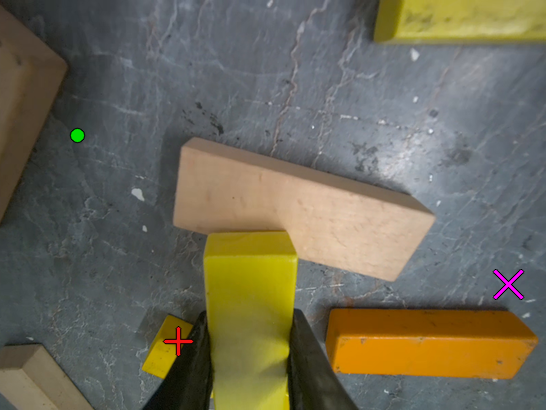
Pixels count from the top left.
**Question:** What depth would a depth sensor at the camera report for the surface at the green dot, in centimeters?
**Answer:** about 7.9 cm

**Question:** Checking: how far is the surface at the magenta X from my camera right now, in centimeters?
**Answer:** about 11.7 cm

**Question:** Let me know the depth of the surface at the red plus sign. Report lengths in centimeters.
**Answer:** about 11.5 cm

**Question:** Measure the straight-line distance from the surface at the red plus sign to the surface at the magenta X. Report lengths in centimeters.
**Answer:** about 15.8 cm

